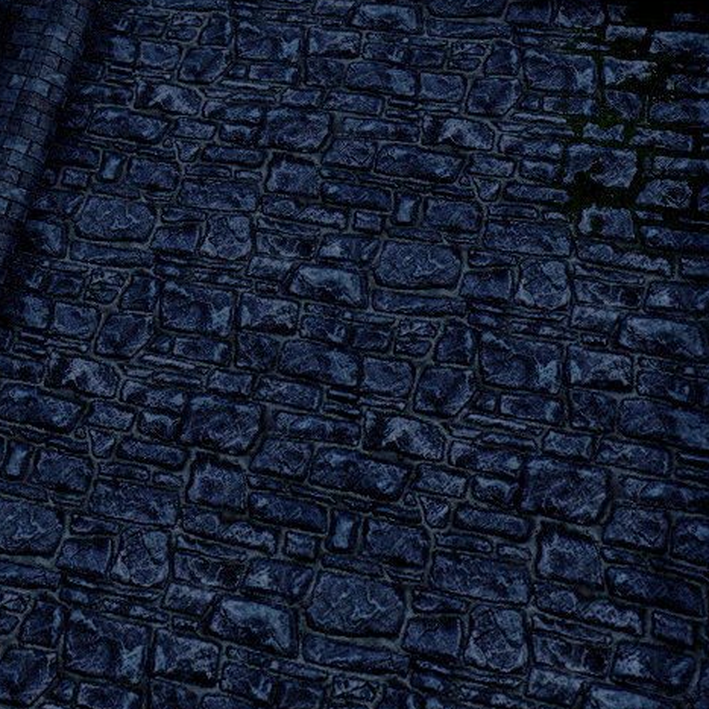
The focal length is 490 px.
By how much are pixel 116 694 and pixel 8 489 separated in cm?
228

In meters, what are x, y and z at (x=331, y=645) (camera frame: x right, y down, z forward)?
(-0.22, 2.74, 4.85)

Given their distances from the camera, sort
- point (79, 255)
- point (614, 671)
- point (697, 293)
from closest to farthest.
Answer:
point (614, 671) → point (697, 293) → point (79, 255)

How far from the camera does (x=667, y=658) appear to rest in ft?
15.4

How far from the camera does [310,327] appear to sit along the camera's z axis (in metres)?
5.24

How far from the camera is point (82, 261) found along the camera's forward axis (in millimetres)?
5436

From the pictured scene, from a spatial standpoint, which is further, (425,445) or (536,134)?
(536,134)

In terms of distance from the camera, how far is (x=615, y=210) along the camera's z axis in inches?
207

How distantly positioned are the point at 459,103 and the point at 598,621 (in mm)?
5562

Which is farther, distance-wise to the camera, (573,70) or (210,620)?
(573,70)

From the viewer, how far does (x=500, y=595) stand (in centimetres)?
484

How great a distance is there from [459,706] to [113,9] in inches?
343

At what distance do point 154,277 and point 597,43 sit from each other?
5.85 metres

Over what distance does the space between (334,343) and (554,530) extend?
2.84 meters

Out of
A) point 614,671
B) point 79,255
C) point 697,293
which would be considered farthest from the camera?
point 79,255

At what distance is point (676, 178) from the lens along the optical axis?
5.28 m

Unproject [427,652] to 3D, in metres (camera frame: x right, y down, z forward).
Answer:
(0.68, 2.77, 4.81)

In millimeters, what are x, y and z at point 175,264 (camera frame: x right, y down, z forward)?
(-2025, -1027, 5386)

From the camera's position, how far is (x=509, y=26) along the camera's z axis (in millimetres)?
5591

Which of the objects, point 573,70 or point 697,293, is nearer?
point 697,293

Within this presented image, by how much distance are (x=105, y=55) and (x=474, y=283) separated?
17.6ft

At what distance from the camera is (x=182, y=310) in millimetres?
5316

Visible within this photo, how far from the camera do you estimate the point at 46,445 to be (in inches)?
204
